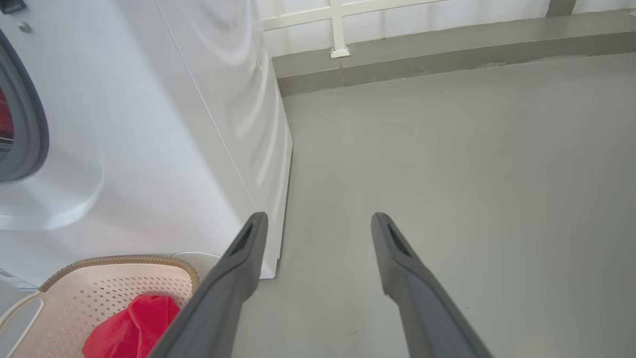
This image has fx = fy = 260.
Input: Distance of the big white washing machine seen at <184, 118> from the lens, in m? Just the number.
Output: 0.243
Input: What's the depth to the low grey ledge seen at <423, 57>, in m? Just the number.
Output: 0.957
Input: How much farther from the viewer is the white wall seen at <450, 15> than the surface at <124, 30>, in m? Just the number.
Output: 0.920
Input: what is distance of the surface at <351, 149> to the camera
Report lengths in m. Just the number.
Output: 0.733
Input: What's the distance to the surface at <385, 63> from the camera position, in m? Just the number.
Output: 0.973
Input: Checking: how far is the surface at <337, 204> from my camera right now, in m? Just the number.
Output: 0.592
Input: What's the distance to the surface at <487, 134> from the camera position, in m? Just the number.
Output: 0.695
